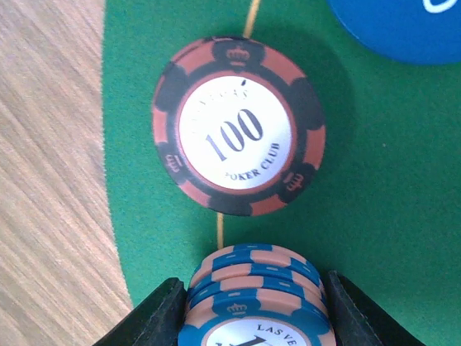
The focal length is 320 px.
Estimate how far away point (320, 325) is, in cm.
7.5
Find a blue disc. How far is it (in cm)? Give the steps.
Location: (245, 333)
Endpoints: (179, 333), (333, 333)
Apparent span = 333 - 179 = 154 px
Actual span ≈ 3.7 cm
Distance = focal length * actual span / apparent span = 320 * 3.7 / 154 = 7.7 cm
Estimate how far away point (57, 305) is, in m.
0.134
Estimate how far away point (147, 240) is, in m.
0.107
